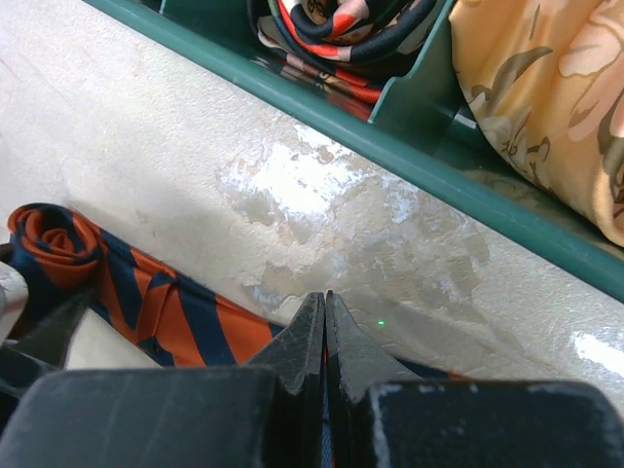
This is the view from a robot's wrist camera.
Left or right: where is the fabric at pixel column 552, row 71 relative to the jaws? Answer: Right, that's it.
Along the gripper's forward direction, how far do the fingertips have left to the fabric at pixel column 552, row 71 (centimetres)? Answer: About 1 centimeter along the axis.
